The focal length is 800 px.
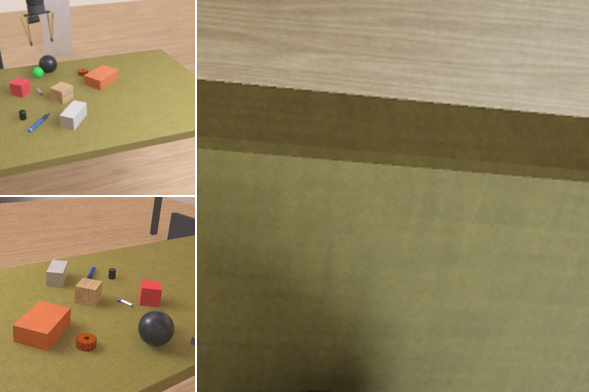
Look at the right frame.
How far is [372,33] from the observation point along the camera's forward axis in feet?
3.311

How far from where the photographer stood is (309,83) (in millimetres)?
1041

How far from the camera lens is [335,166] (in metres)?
0.183

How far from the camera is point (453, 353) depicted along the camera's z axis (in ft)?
0.732

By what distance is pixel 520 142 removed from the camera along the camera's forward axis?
19.8cm
